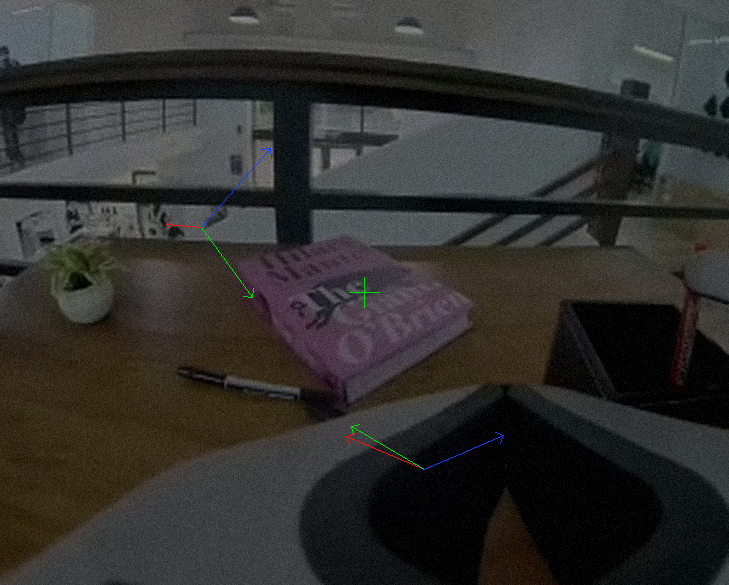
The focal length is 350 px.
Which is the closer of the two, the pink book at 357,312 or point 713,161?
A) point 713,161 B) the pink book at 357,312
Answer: B)
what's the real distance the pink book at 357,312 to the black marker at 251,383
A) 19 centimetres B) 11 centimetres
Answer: B)
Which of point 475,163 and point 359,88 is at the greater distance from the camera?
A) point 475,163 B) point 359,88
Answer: A)
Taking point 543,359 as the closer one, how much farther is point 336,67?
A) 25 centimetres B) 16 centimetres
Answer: B)
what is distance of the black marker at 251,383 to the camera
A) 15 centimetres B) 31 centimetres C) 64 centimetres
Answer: B)
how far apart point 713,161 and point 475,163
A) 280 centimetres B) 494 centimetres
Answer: A)
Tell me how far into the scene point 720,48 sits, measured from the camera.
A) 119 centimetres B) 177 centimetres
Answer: B)
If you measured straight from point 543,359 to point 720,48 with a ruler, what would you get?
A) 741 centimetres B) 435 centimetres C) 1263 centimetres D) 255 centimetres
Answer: B)
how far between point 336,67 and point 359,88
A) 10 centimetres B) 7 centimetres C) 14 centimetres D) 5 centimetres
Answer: D)
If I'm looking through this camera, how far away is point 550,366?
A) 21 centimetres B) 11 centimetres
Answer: A)
